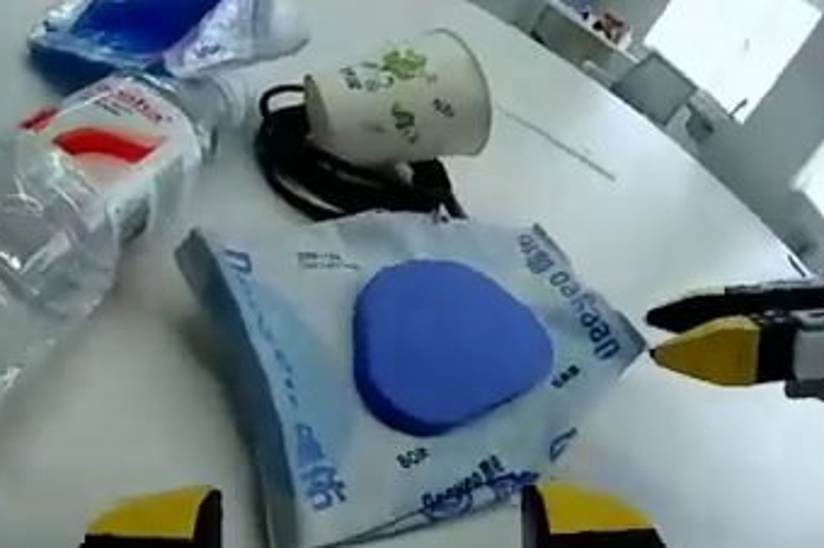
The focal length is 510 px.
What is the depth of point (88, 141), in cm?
12.2
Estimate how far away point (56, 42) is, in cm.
20.6
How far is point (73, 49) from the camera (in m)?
0.199
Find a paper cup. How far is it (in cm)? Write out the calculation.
Position in the image: (413, 103)
Opposite edges: (309, 110), (485, 88)
Span in pixels = √((485 − 309)² + (110 − 88)²) = 177 px
Physical span ≈ 8.6 cm
Depth = focal length × physical span / span in pixels = 510 × 8.6 / 177 = 24.8 cm
